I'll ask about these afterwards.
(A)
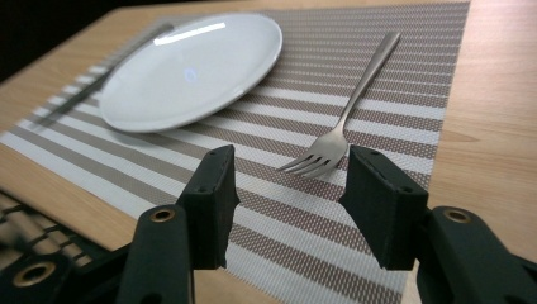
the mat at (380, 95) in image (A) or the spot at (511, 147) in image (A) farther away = the mat at (380, 95) in image (A)
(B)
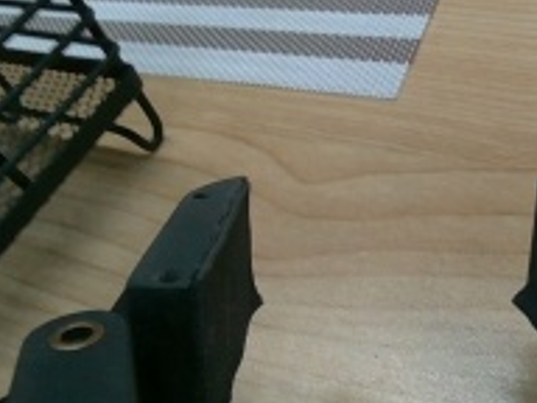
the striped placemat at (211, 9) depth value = 227 mm
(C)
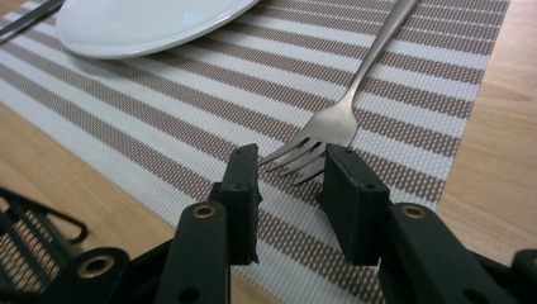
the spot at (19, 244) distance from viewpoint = 127 mm
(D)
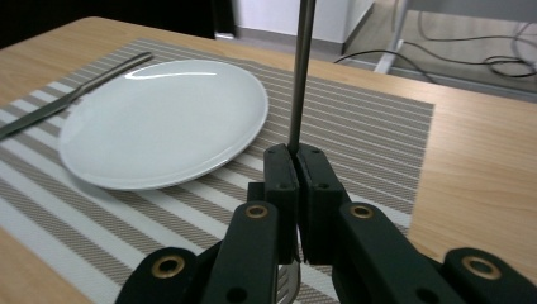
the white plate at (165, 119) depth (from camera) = 287 mm
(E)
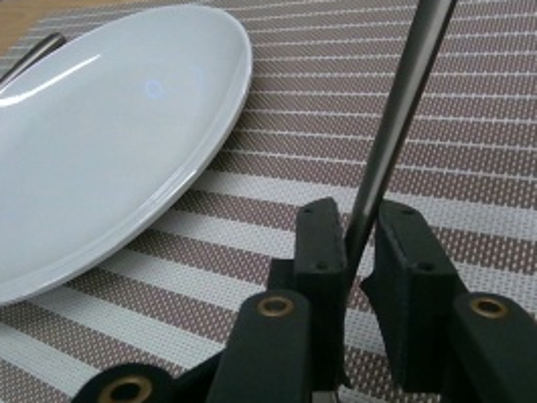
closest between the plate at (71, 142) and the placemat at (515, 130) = the placemat
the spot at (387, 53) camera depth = 200 mm
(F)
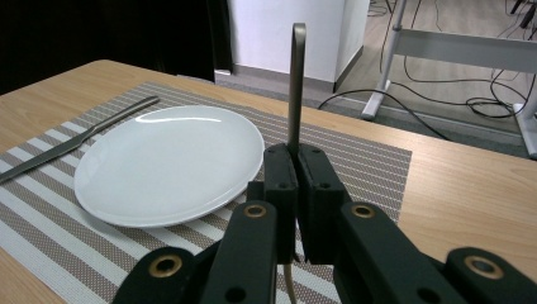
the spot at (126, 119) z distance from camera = 396 mm
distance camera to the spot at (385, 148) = 330 mm
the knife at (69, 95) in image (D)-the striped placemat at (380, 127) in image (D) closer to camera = the striped placemat
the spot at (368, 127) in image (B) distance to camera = 169 mm
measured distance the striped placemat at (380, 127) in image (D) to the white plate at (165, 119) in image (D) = 218 mm
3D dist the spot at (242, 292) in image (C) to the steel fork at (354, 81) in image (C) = 113 mm
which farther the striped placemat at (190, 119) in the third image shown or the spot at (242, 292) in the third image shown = the striped placemat at (190, 119) in the third image shown
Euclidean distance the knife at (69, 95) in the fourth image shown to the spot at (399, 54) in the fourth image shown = 1617 mm
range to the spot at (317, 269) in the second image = 147 mm
